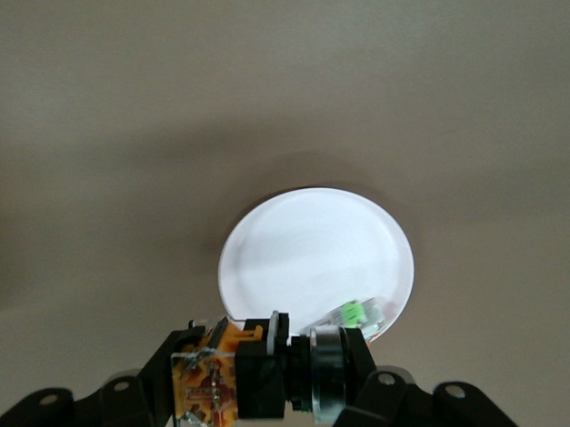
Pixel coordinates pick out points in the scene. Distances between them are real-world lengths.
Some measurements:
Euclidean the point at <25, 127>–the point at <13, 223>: 98 mm.
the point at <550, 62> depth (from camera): 284 mm.
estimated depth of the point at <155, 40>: 283 mm.
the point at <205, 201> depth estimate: 330 mm.
